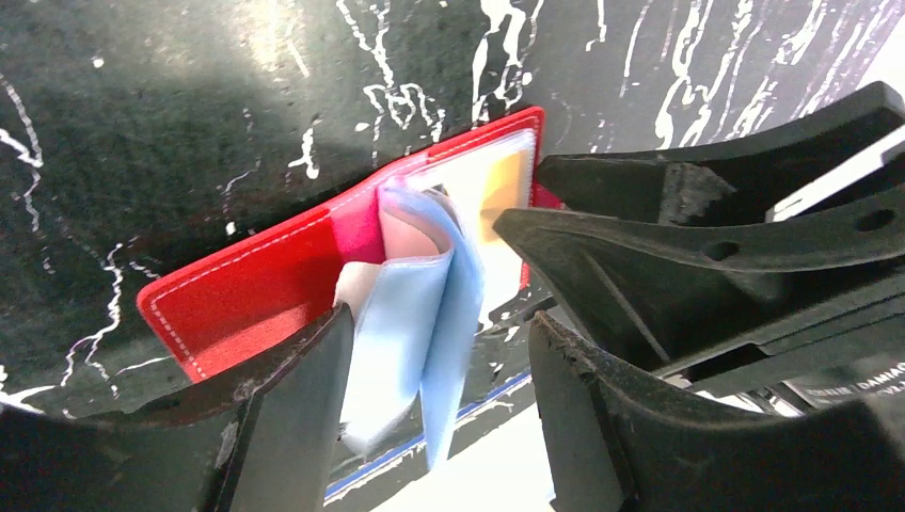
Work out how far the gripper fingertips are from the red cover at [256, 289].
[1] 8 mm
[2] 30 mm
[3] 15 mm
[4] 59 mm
4
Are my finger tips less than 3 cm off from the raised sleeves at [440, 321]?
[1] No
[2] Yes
2
